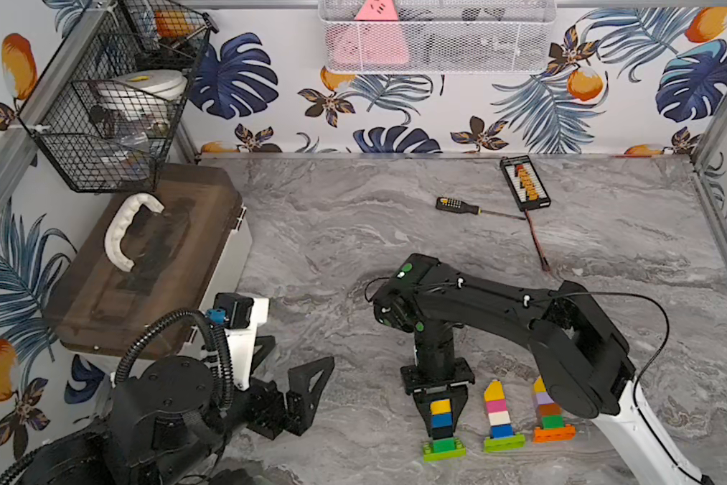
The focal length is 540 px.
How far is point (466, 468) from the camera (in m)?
0.822
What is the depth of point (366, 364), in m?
0.926
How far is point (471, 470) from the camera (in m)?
0.816
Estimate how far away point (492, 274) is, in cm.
104.0
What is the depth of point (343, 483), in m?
0.808
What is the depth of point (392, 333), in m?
0.961
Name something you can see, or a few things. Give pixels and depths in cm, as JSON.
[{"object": "black screwdriver bit case", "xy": [529, 191], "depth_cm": 114.8}, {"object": "black yellow screwdriver", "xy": [442, 202], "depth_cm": 111.7}, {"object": "brown translucent tool case", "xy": [155, 251], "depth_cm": 84.1}, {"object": "red black cable", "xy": [531, 223], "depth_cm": 111.1}]
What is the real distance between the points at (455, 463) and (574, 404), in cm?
31.7
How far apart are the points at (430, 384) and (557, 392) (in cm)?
22.6
